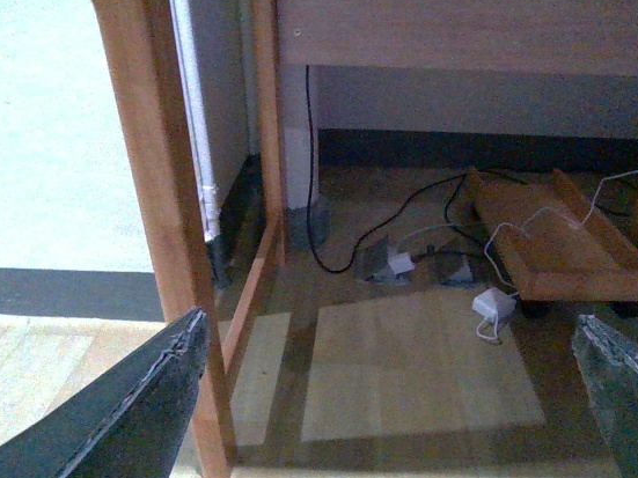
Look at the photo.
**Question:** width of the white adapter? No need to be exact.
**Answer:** Roughly 62 millimeters.

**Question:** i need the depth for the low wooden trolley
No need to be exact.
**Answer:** That's 916 millimeters.

